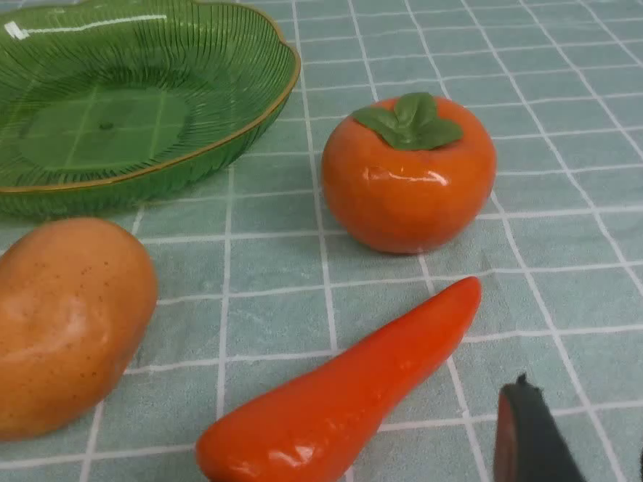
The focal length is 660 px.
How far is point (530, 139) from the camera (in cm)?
40.3
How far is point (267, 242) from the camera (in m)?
0.342
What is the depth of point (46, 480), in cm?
24.6
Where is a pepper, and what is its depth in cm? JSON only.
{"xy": [338, 398], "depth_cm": 23.1}
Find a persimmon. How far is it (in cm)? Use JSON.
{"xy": [407, 178], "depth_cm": 28.6}
